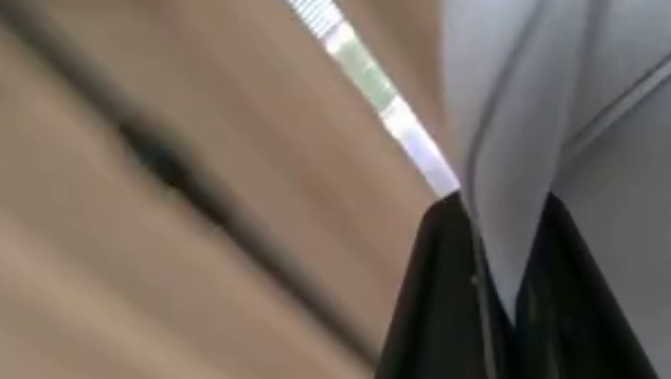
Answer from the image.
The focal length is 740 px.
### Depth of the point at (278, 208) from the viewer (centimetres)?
76.5 cm.

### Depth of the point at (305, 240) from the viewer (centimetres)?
79.4 cm.

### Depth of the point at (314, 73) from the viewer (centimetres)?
67.2 cm.

